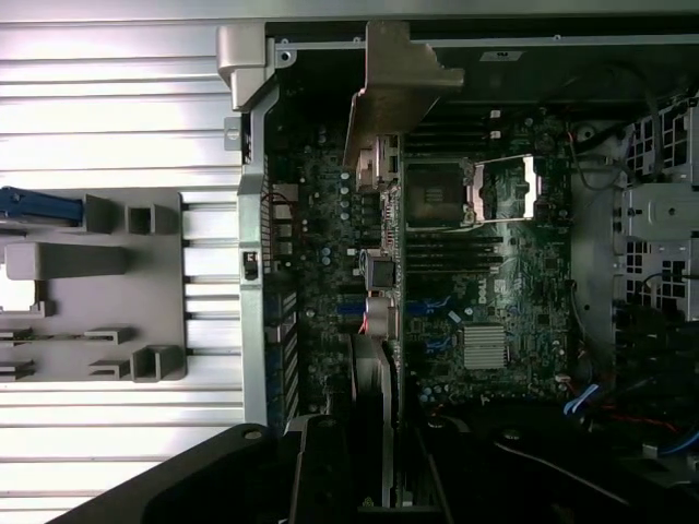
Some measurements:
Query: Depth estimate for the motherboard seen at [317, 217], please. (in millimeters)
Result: Approximately 447 mm.
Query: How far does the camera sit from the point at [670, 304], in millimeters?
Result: It's 391 mm away.
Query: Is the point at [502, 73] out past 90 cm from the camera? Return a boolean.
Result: False
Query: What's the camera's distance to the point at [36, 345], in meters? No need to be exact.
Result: I'd estimate 0.47 m.
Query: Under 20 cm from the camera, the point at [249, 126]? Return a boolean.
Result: False
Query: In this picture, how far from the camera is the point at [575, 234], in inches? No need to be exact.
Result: It's about 18 in away.
